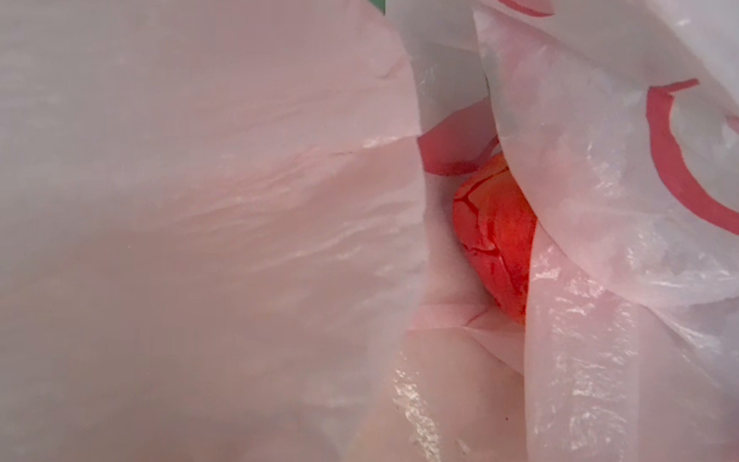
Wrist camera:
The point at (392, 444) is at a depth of 24 centimeters.
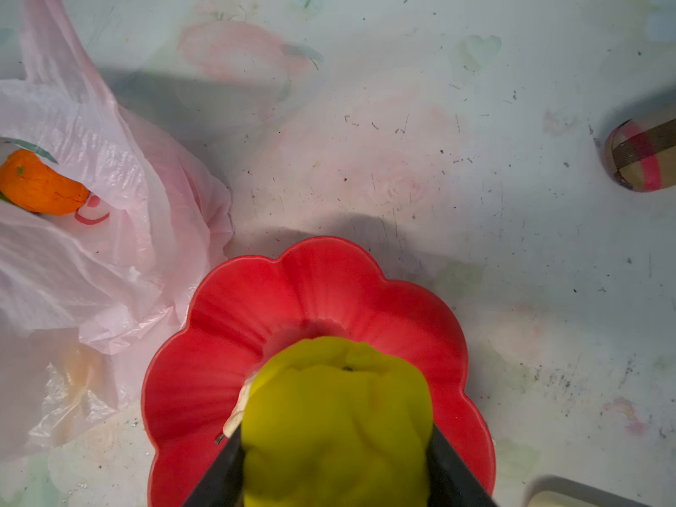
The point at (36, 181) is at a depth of 27 centimeters.
